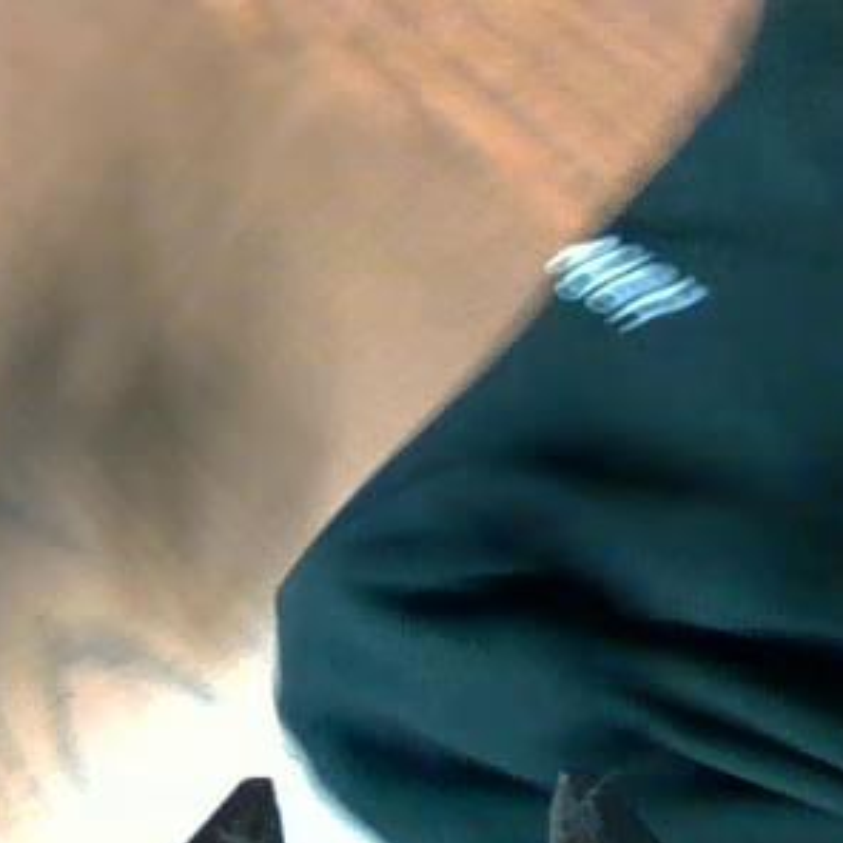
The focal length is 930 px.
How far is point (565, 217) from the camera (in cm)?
27.6
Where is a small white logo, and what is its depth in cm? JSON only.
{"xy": [633, 289], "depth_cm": 25.2}
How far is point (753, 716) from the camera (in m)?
0.215
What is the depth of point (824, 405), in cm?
22.5
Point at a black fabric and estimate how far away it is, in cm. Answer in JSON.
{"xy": [835, 556], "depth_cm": 21.7}
